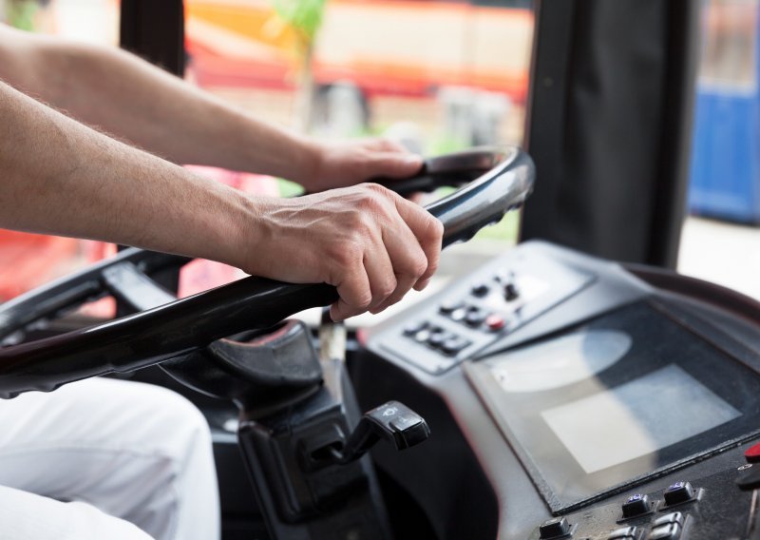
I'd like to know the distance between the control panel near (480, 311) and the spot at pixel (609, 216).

0.53 m

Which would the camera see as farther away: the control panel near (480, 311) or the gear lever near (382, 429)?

the control panel

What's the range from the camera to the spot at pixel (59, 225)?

1.01 m

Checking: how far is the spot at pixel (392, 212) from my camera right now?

1.04 m

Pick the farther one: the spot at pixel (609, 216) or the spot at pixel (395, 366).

the spot at pixel (609, 216)

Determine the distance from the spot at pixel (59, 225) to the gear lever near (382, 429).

0.30 m

